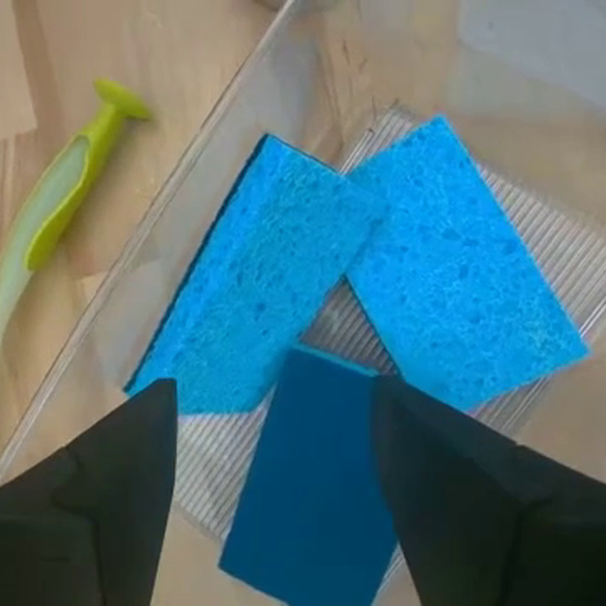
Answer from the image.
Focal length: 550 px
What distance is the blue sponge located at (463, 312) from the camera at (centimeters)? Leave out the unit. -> 20.5
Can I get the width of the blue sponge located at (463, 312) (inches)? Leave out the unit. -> 2.4
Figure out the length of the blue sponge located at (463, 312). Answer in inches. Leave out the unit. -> 4.0
